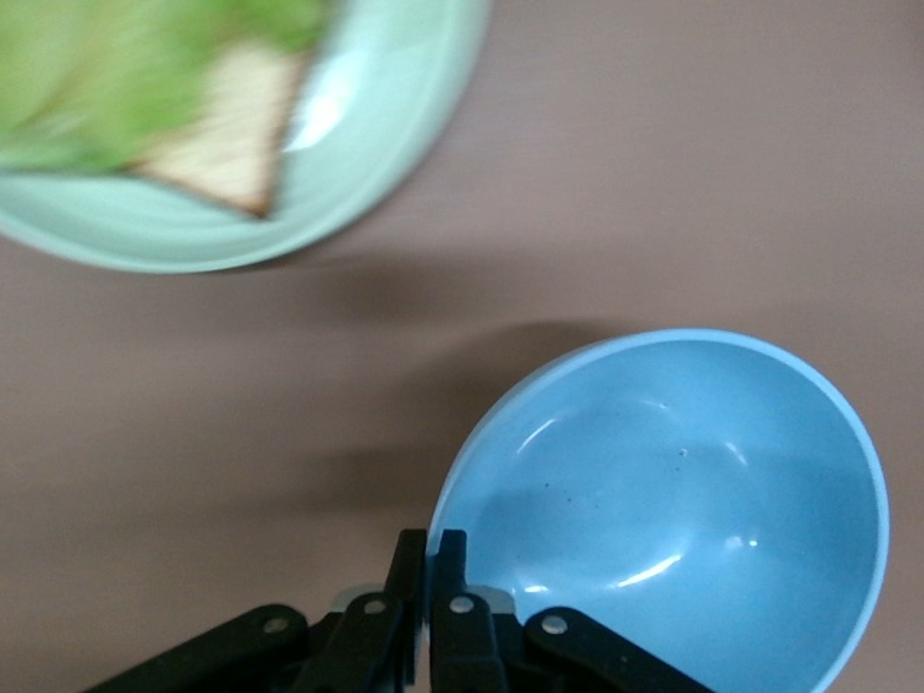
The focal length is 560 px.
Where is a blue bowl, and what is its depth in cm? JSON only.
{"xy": [679, 484], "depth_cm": 18.3}
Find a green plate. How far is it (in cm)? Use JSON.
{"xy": [396, 58], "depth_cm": 18.9}
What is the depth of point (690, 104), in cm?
21.2
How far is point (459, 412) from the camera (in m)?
0.230
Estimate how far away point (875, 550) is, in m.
0.150
